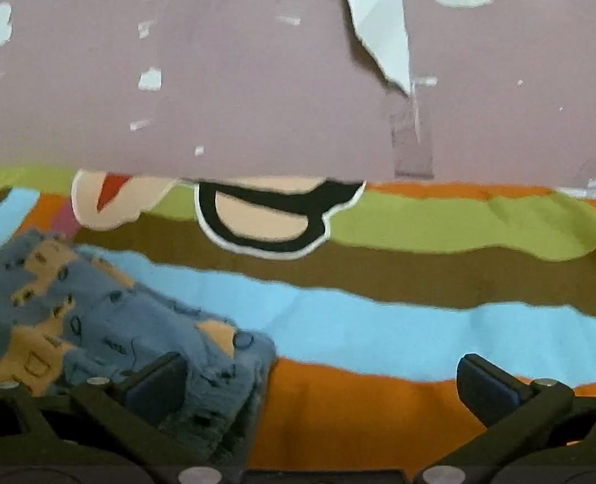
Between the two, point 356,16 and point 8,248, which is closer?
point 8,248

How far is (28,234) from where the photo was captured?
0.253 metres

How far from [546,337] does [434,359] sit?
0.076m

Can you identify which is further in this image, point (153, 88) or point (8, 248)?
point (153, 88)

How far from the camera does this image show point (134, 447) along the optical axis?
0.064m

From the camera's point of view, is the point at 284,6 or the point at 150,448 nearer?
the point at 150,448

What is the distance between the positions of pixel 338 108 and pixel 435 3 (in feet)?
0.522

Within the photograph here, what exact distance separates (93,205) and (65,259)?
0.146 m

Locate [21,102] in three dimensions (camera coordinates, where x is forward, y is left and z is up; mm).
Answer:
(419, 349, 178)

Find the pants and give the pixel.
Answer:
[57,336]

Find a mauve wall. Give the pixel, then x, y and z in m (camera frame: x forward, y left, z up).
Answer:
(263, 97), at (0.425, 0.038, 0.153)

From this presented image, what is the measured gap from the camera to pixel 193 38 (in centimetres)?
39.7

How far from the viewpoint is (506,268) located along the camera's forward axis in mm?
277

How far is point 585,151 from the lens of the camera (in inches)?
17.35

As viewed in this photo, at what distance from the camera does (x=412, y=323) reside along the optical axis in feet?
0.788

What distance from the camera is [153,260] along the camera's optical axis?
0.975ft

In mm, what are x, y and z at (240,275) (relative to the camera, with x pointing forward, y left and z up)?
(282, 39, -23)

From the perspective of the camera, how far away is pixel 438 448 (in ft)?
0.534

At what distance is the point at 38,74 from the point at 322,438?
0.500 m
